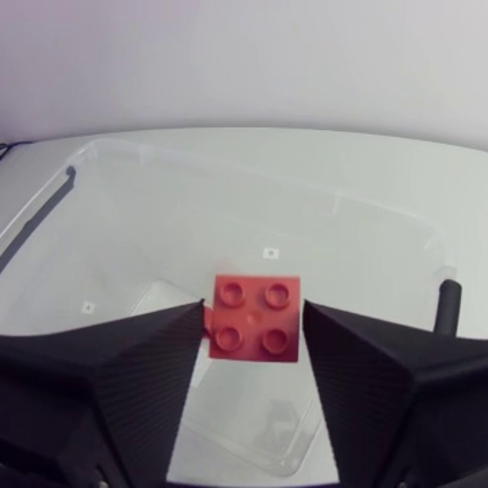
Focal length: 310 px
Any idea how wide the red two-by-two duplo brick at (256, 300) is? Roughly 3.5 cm
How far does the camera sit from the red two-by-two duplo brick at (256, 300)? Roughly 12.2 cm
